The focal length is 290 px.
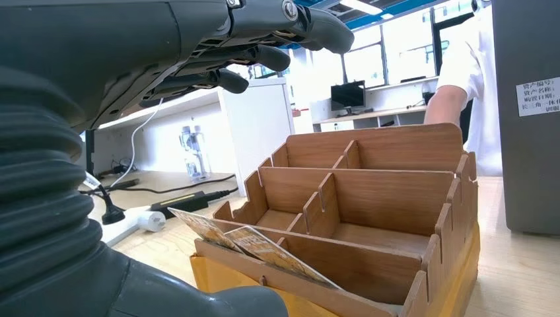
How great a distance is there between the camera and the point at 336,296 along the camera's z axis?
0.509ft

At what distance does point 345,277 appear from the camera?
0.186m

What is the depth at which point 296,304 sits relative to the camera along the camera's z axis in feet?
0.591
